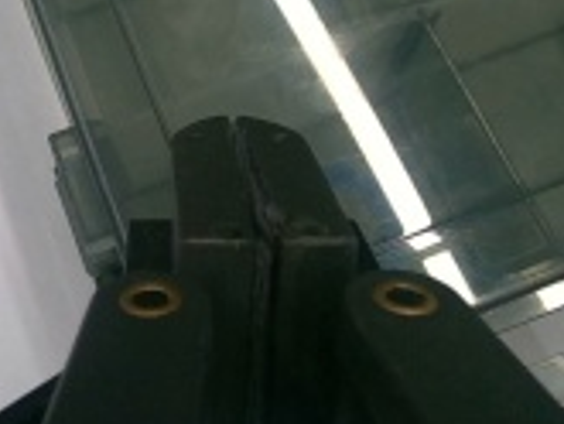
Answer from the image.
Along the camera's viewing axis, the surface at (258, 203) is 8.6 centimetres out.
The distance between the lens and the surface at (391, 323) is 7.2 centimetres.
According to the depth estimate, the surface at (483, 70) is 18.0 centimetres from the camera.
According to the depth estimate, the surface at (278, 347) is 8.2 centimetres from the camera.
